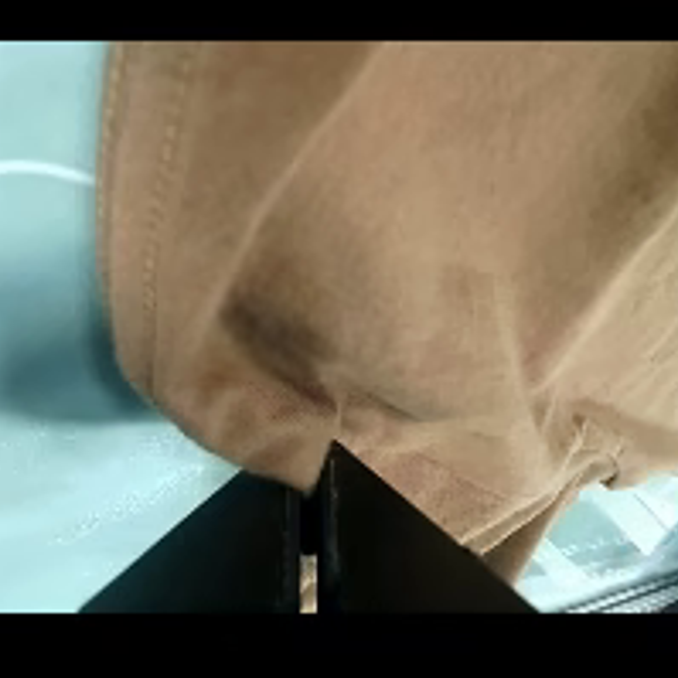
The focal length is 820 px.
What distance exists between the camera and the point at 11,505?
5.46 inches

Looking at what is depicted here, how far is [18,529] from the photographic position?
0.473 feet

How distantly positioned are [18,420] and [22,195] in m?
0.042

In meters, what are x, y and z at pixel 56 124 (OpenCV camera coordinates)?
(-0.032, -0.025, 0.093)

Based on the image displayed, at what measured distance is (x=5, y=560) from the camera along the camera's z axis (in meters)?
0.149

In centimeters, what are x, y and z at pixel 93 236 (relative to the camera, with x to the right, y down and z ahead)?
(-3.2, -1.3, 10.7)

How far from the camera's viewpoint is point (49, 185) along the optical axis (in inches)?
3.87

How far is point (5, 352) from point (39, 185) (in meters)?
0.028

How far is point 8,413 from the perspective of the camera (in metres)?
0.122

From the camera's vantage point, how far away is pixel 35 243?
10.3 cm

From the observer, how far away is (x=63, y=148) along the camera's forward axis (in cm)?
9.6

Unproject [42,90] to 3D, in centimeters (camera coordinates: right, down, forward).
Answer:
(-3.3, -2.7, 9.0)

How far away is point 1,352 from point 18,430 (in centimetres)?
1.8

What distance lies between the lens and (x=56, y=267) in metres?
0.108

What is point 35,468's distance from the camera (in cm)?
13.5
